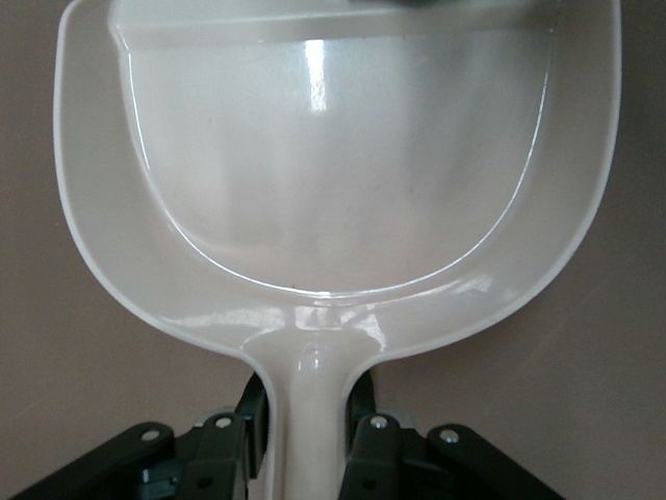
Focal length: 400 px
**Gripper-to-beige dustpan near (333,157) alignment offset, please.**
right: 0.4 in, up: 4.1 in

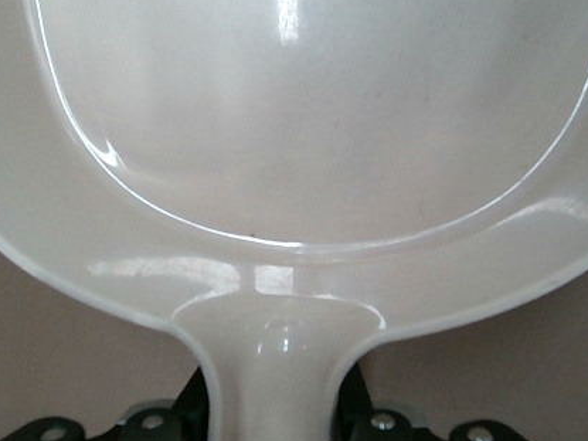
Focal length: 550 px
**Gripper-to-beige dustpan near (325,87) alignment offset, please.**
right: 0.5 in, up: 3.7 in

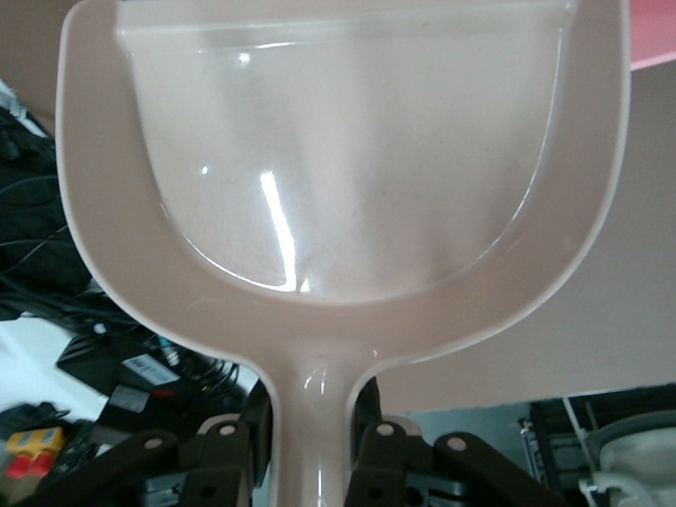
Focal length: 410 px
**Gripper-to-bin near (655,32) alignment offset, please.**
right: 7.5 in, up: 7.3 in

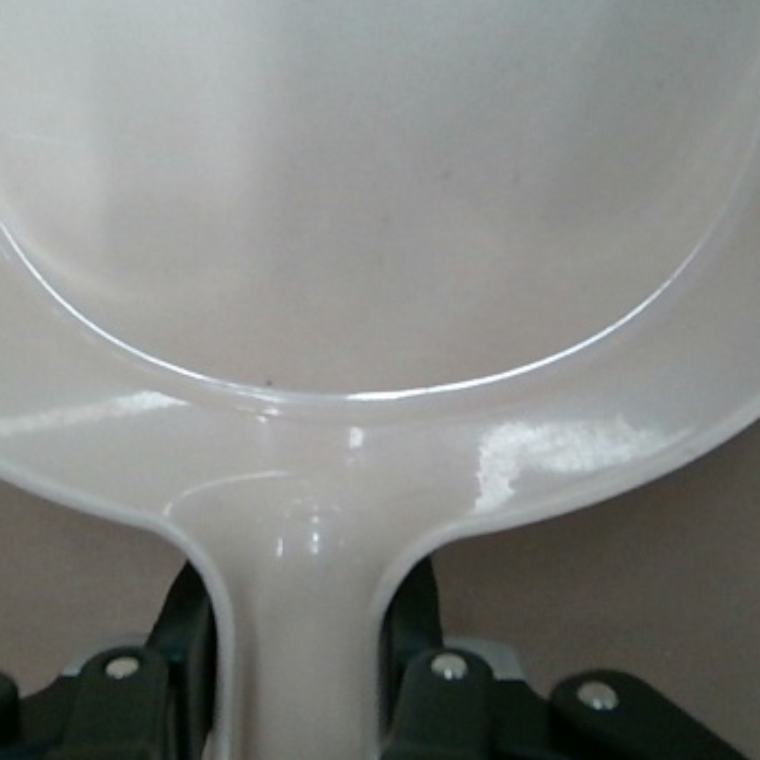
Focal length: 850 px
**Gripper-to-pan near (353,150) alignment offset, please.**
right: 0.4 in, up: 3.8 in

